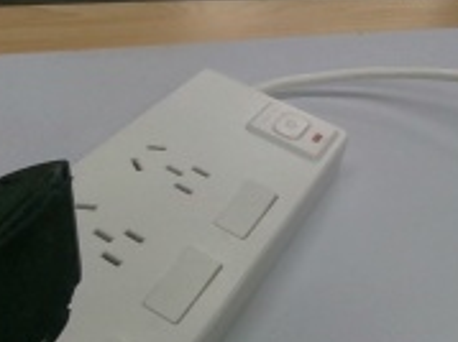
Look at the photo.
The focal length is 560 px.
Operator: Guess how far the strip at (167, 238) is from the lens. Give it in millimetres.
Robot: 208 mm
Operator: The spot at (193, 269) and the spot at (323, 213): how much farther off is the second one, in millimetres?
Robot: 64 mm
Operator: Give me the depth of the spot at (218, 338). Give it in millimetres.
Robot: 203 mm
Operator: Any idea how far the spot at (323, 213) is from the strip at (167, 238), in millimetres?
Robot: 88 mm
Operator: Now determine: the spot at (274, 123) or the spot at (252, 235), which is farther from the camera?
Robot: the spot at (274, 123)
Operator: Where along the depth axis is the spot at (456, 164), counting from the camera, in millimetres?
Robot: 303 mm
